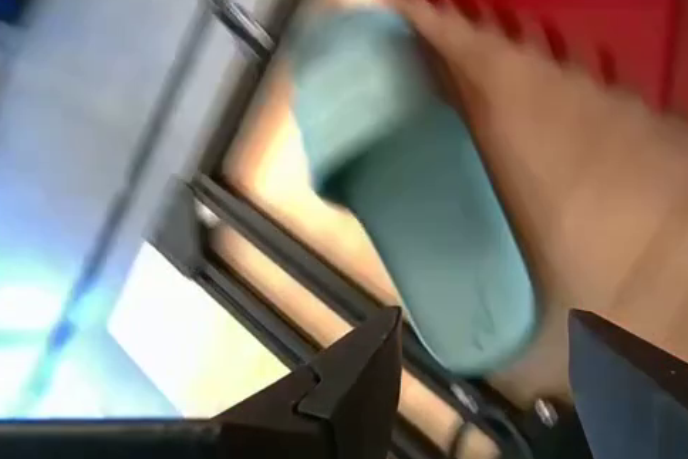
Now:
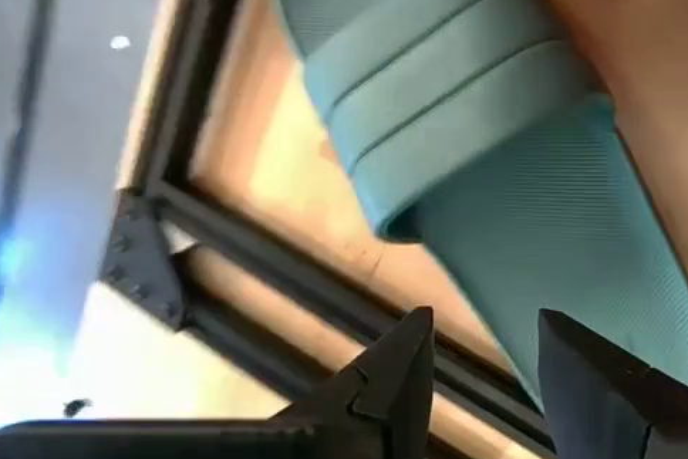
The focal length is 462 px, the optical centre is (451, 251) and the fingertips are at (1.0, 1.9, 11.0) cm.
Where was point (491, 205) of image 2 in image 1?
[399, 187]
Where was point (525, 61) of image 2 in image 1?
[403, 78]
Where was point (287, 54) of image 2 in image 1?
[291, 92]
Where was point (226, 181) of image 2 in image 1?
[246, 178]
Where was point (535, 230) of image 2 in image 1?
[424, 205]
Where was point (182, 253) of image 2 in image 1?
[207, 227]
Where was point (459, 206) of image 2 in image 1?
[376, 182]
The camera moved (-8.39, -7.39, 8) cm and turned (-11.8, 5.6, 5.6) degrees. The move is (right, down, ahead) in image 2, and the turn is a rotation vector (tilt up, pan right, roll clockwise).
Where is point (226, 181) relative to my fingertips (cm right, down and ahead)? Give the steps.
Same point in image 1: (246, 178)
Lens distortion: small
Corrected for the turn = (246, 178) rotated by (11.8, -5.6, -5.6) degrees = (164, 95)
Disparity in y = 95 - 181 = -86 px
Pixels from centre = 95 - 251 = -156 px
Depth = (focal length · move down - pixels from centre · move ahead) / disparity = (462 · (-7.39) - (-156) · 8) / (-86) = (-3414.18 - (-1248)) / (-86) = -2166.18 / (-86) = 25.2 cm
Right of the camera = (x - centre x) · depth / focal length = (226 - 451) · 25.2 / 462 = -12.3 cm
Down from the camera = (y - centre y) · depth / focal length = (181 - 251) · 25.2 / 462 = -3.8 cm
Offset = (right, down, depth) - fingertips = (-12.3, -3.8, 25.2) - (1.0, 1.9, 11.0) = (-13.3, -5.7, 14.2) cm
Between the fingers? no
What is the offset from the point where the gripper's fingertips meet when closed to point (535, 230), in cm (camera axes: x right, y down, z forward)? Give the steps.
Same point in image 1: (424, 205)
Lens distortion: small
Corrected for the turn = (424, 205) rotated by (11.8, -5.6, -5.6) degrees = (367, 110)
Disparity in x = 367 - 535 = -168 px
Pixels from centre = 367 - 451 = -84 px
Depth = (focal length · move right - pixels from centre · move ahead) / disparity = (462 · (-8.39) - (-84) · 8) / (-168) = (-3876.18 - (-672)) / (-168) = -3204.18 / (-168) = 19.1 cm
Right of the camera = (x - centre x) · depth / focal length = (535 - 451) · 19.1 / 462 = 3.5 cm
Down from the camera = (y - centre y) · depth / focal length = (230 - 251) · 19.1 / 462 = -0.9 cm
Offset = (right, down, depth) - fingertips = (3.5, -0.9, 19.1) - (1.0, 1.9, 11.0) = (2.5, -2.8, 8.1) cm
Between the fingers? no
